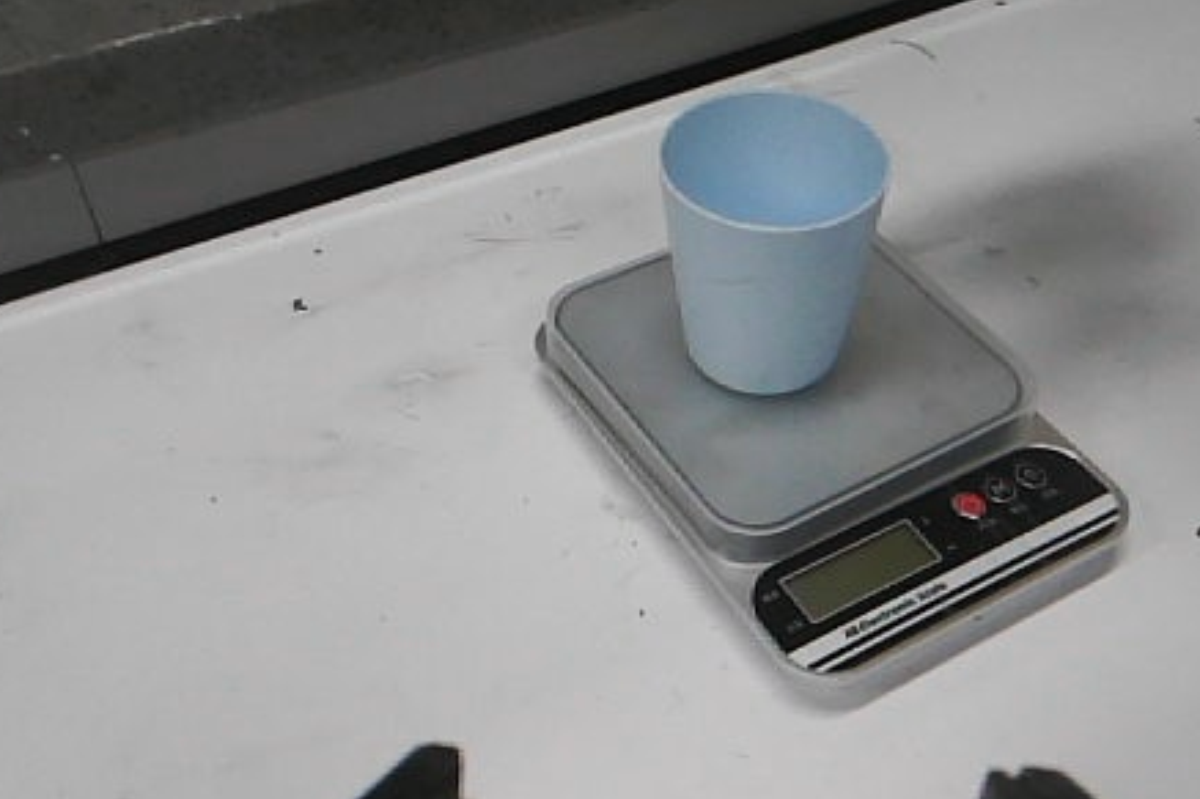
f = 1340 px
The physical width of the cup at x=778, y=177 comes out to 6.3 centimetres.
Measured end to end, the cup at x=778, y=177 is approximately 10.1 centimetres.
